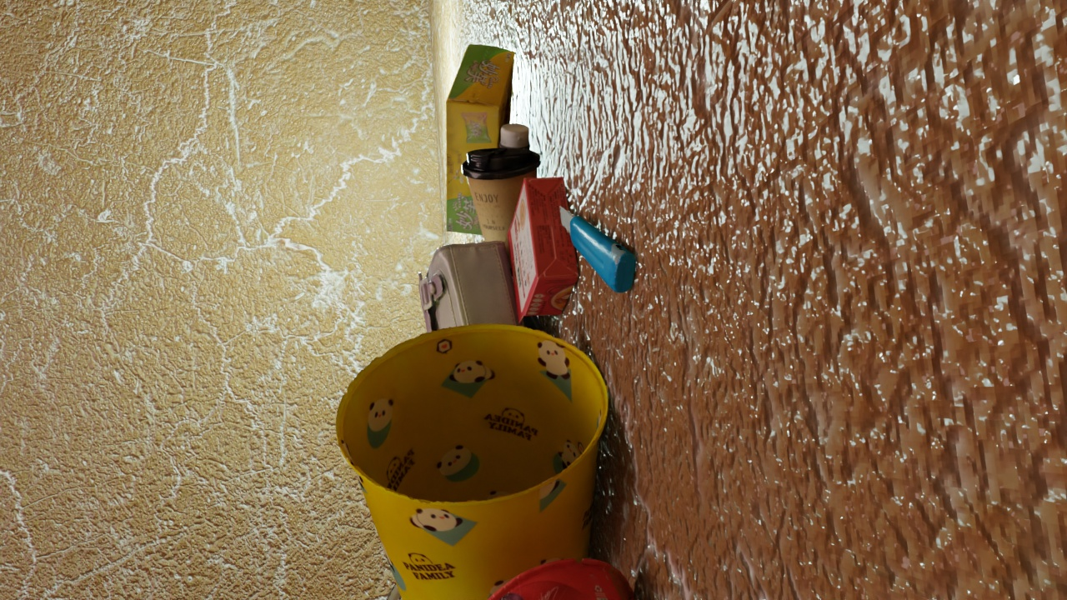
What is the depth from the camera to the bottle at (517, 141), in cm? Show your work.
Opposite edges: (503, 125), (506, 241)
Physical size across the view: about 15.0 cm
Size in pixels = sqrt((506 - 503)^2 + (241 - 125)^2) = 116 px
Focal length: about 760 px
Distance = focal length * physical size / size in pixels = 760 * 15.0 / 116 = 98.3 cm
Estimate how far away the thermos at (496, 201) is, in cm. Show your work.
Opposite edges: (500, 147), (500, 242)
Physical size across the view: about 11.3 cm
Size in pixels = 242 - 147 = 95 px
Distance = focal length * physical size / size in pixels = 760 * 11.3 / 95 = 90.4 cm
